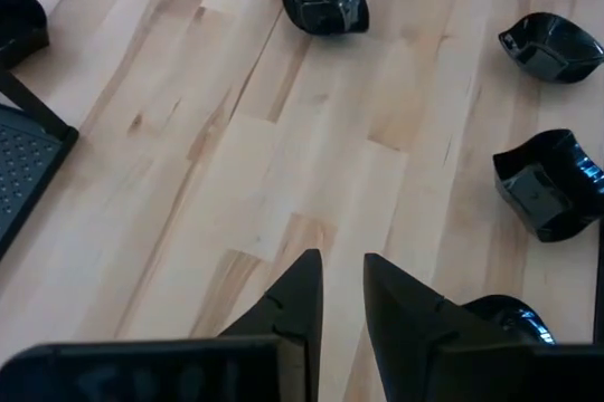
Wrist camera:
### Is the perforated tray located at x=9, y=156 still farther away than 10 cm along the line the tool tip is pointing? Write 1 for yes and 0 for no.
1

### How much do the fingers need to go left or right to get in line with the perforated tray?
left 28.7 cm

